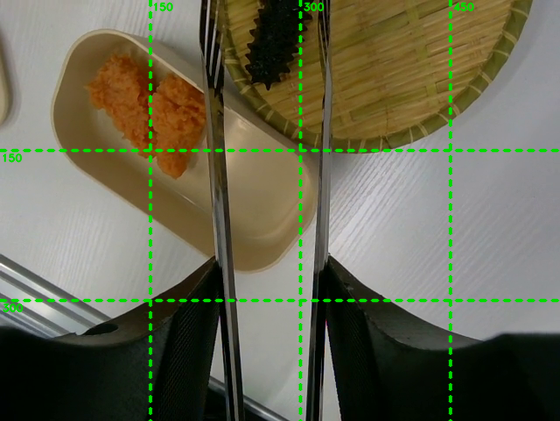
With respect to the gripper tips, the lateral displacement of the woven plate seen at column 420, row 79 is 91 mm right.
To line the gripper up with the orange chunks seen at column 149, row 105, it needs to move 81 mm left.
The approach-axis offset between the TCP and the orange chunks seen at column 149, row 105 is 115 mm.
